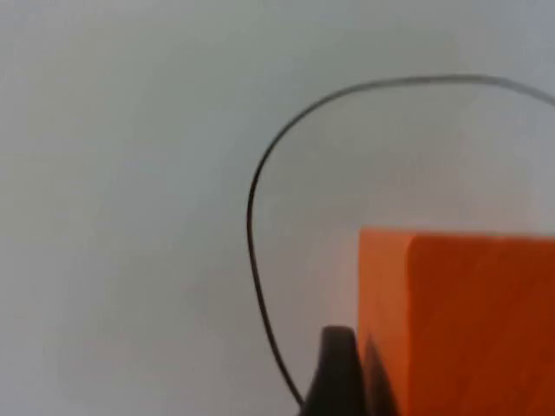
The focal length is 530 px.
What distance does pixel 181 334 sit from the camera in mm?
148

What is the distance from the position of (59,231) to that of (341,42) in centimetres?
9.5

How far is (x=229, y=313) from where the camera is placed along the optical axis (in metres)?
0.15

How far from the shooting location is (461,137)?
5.77 inches

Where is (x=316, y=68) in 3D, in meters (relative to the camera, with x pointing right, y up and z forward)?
(0.011, 0.043, 0.148)

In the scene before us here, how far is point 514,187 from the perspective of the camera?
0.480 ft

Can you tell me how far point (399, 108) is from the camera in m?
0.15

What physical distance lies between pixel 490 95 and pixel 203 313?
0.10 m

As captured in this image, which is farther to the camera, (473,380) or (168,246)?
(168,246)

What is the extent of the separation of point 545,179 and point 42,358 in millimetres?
148

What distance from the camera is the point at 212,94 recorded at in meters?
0.15

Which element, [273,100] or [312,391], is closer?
[312,391]

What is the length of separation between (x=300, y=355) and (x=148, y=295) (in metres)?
0.04

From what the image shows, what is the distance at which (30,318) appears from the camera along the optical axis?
149 mm

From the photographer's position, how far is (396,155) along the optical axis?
147mm

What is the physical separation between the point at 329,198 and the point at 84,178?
69mm

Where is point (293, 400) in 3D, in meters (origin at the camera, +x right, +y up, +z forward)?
(0.005, -0.049, 0.146)

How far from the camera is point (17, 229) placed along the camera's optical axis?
0.15 metres

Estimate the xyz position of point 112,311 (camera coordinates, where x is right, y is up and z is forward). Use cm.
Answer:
(-4.6, -2.5, 14.8)

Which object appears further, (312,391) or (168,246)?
(168,246)

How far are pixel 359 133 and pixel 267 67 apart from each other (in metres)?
0.03
